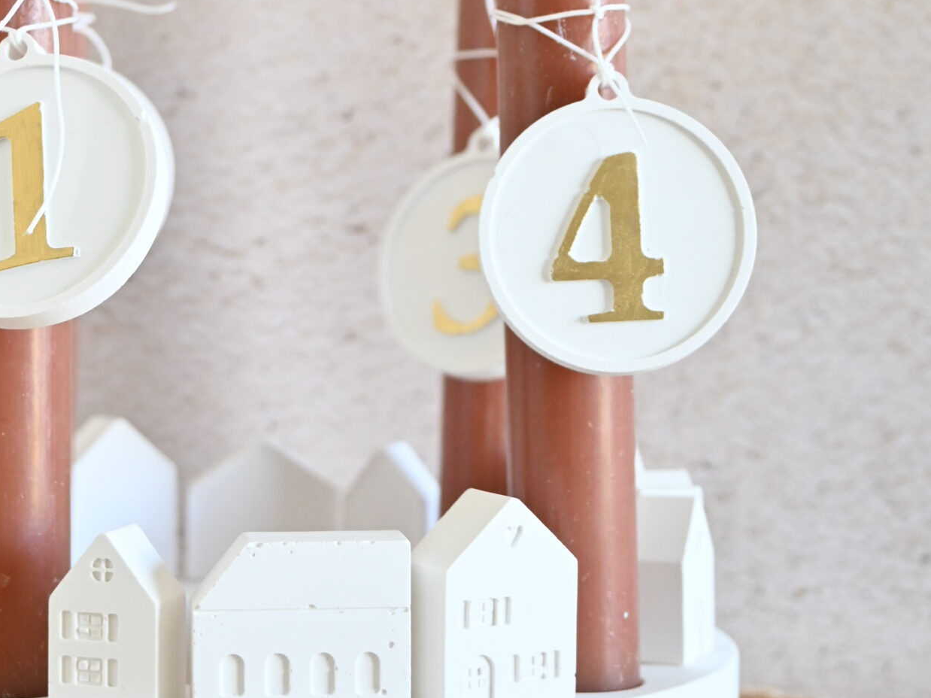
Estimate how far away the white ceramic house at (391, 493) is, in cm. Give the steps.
Endpoints: (411, 447), (411, 544)
Physical span: about 2.3 cm
Apparent span = 544 - 447 = 97 px
Focal length: about 2510 px
Distance = focal length * physical span / apparent span = 2510 * 2.3 / 97 = 59.5 cm
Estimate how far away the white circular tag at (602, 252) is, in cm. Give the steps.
Endpoints: (617, 98), (617, 374)
Physical span: about 5.0 cm
Apparent span = 374 - 98 = 276 px
Distance = focal length * physical span / apparent span = 2510 * 5.0 / 276 = 45.5 cm
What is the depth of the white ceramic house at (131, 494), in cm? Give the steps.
Endpoints: (90, 418), (176, 572)
Physical span: about 4.2 cm
Apparent span = sqrt((176 - 90)^2 + (572 - 418)^2) = 176 px
Distance = focal length * physical span / apparent span = 2510 * 4.2 / 176 = 59.9 cm
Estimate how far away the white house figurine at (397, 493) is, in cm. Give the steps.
Endpoints: (410, 446), (411, 543)
Physical span: about 2.3 cm
Apparent span = sqrt((411 - 410)^2 + (543 - 446)^2) = 97 px
Distance = focal length * physical span / apparent span = 2510 * 2.3 / 97 = 59.5 cm
